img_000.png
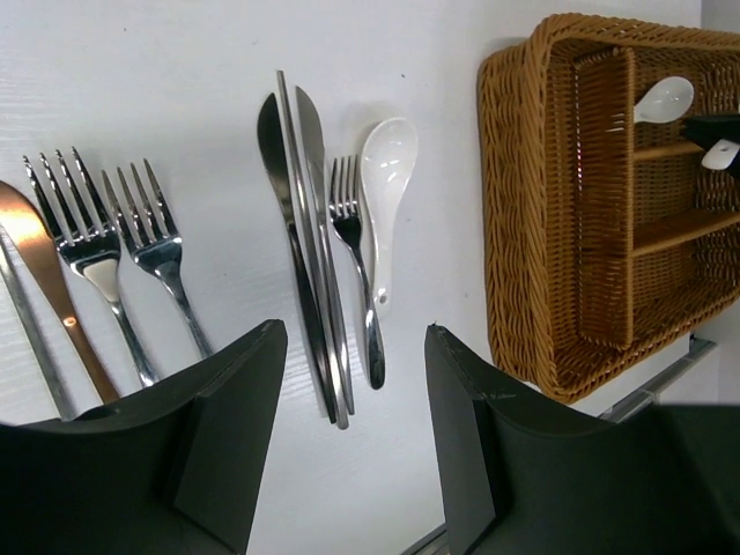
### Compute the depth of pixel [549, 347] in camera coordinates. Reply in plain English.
The range from the camera to pixel [549, 347] is 341mm.

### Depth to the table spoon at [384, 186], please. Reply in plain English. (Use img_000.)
The range from the camera to the table spoon at [384, 186] is 304mm.

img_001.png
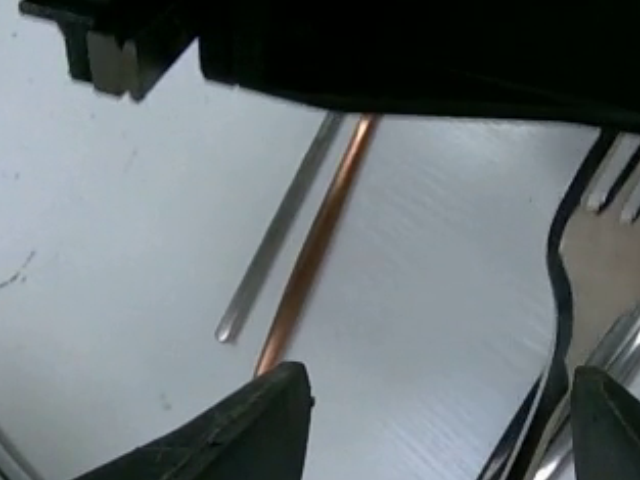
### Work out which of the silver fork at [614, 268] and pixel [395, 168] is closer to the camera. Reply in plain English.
Comparing how far the silver fork at [614, 268] and pixel [395, 168] are from the camera, the nearer is the silver fork at [614, 268].

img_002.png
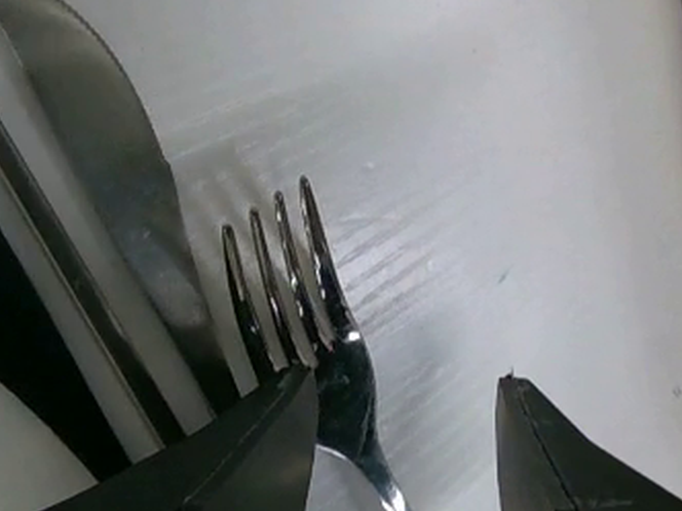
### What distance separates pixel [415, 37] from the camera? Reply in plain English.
Judging by eye, pixel [415, 37] is 159mm from the camera.

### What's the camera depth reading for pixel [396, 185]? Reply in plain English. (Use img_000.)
The camera is separated from pixel [396, 185] by 309mm.

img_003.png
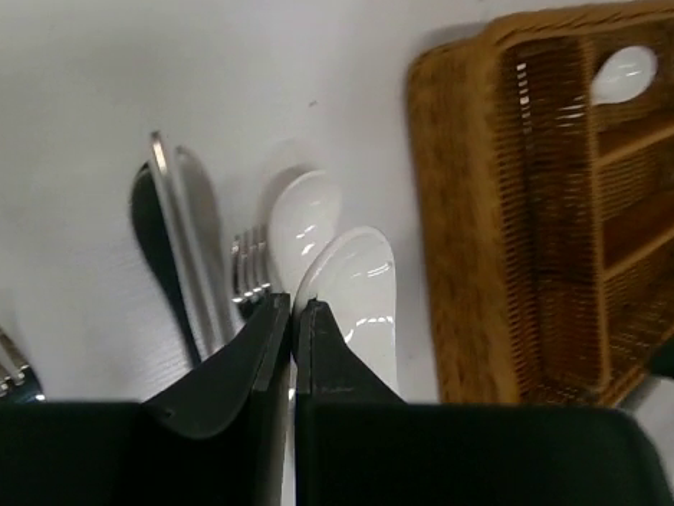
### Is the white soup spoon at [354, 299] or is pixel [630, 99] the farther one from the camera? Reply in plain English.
Comparing the white soup spoon at [354, 299] with pixel [630, 99], the object at greater depth is pixel [630, 99].

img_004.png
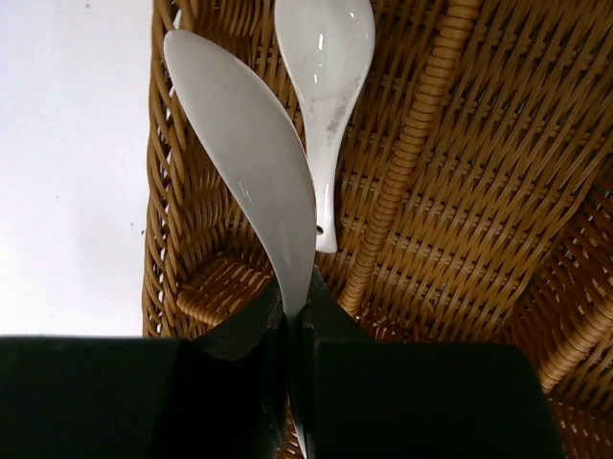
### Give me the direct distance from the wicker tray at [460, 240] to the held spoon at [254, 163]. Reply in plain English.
The distance of the wicker tray at [460, 240] from the held spoon at [254, 163] is about 136mm.

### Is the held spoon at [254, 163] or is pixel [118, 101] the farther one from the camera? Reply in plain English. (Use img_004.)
When the held spoon at [254, 163] and pixel [118, 101] are compared by camera distance, the farther is pixel [118, 101].

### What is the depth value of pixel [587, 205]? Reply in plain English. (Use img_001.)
Looking through the camera, pixel [587, 205] is about 281mm away.

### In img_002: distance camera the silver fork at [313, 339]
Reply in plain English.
The range from the camera to the silver fork at [313, 339] is 157mm.

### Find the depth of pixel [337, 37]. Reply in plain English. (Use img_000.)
From where the picture was taken, pixel [337, 37] is about 281mm away.

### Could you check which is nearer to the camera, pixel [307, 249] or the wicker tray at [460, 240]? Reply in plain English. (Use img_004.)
Between pixel [307, 249] and the wicker tray at [460, 240], the one more in the foreground is pixel [307, 249].

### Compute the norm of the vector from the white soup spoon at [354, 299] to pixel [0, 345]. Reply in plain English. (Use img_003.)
The distance separating the white soup spoon at [354, 299] and pixel [0, 345] is roughly 144mm.

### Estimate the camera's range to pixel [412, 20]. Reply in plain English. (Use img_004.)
In camera coordinates, pixel [412, 20] has a depth of 157mm.

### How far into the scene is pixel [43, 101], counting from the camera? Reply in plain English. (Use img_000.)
Judging by eye, pixel [43, 101] is 205mm from the camera.

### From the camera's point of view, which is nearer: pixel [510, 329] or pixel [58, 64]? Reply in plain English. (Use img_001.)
The nearer to the camera, of pixel [510, 329] and pixel [58, 64], is pixel [510, 329].

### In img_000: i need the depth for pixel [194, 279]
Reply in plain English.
From the lens, pixel [194, 279] is about 252mm away.

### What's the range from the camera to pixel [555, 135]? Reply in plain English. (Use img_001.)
Looking through the camera, pixel [555, 135] is about 291mm away.

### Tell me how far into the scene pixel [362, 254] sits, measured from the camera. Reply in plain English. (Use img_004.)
The z-distance from the camera to pixel [362, 254] is 153mm.

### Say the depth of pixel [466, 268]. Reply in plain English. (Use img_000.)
The photo places pixel [466, 268] at a depth of 369mm.

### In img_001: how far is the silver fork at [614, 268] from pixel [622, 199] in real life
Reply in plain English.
The Euclidean distance from pixel [622, 199] to the silver fork at [614, 268] measures 25mm.

